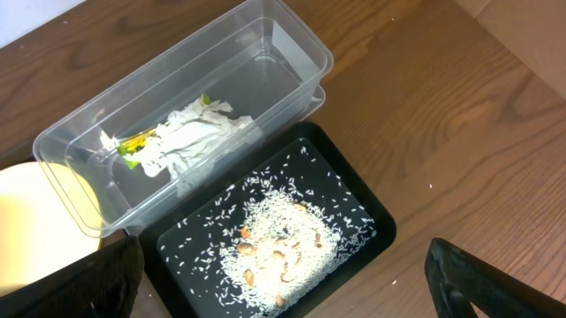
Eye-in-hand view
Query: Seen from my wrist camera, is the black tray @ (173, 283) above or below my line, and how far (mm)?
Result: 221 millimeters down
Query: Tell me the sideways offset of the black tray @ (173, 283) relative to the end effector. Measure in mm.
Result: 135 millimeters left
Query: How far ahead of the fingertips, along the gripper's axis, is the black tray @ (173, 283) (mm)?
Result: around 188 millimeters
